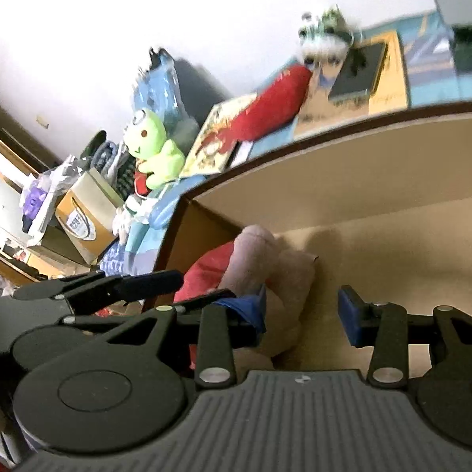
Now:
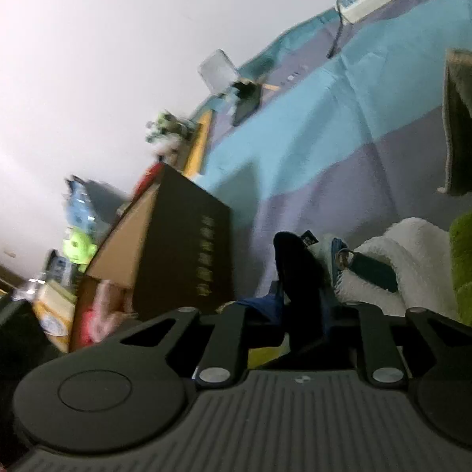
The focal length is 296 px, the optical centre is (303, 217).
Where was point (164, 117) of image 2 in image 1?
[332, 13]
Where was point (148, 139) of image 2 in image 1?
[301, 31]
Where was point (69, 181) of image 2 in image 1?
[153, 53]
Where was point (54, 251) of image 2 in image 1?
[103, 133]
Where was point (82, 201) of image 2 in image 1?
[167, 82]
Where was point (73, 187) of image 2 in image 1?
[157, 62]
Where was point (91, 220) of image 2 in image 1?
[172, 107]
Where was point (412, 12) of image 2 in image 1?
out of view
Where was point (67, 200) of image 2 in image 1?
[141, 75]
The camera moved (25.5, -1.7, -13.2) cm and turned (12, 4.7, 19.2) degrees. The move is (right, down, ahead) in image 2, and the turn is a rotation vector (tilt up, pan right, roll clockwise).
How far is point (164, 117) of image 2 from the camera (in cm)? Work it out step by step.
Same point in image 1: (332, 13)
Lens distortion: too large to triangulate
Estimated depth ≈ 65.5 cm
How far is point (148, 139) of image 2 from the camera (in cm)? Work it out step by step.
Same point in image 1: (301, 31)
Lens distortion: too large to triangulate
Estimated depth ≈ 65.7 cm
